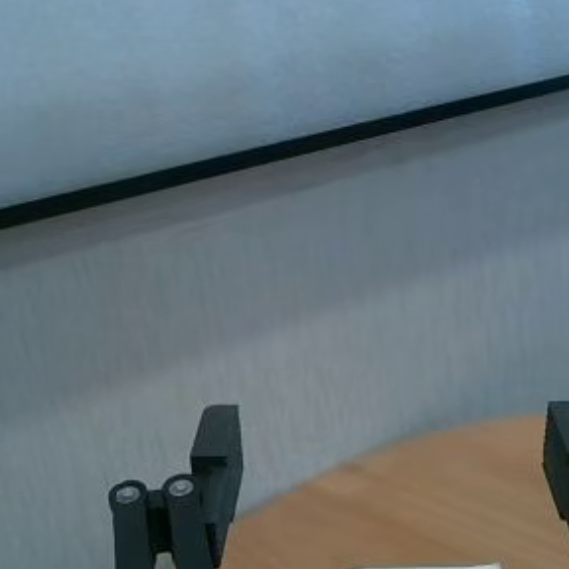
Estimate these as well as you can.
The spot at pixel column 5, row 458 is 10.1 cm above the table.
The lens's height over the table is 32.0 cm.
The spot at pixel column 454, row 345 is 5.4 cm above the table.
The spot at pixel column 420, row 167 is 20.3 cm above the table.
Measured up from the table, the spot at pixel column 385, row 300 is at 11.2 cm.
